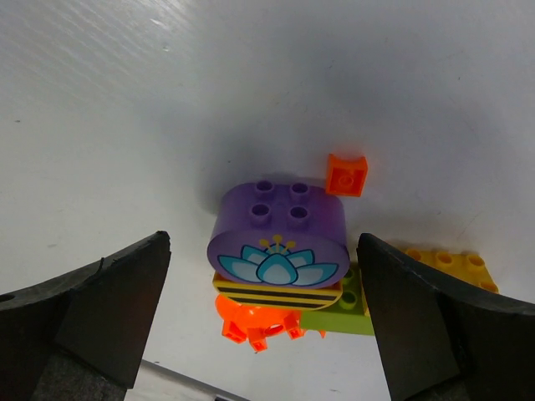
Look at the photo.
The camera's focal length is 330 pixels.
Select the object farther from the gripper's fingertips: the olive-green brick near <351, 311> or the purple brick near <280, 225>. the olive-green brick
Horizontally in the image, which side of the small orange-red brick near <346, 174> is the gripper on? left
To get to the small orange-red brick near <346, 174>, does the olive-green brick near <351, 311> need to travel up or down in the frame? up
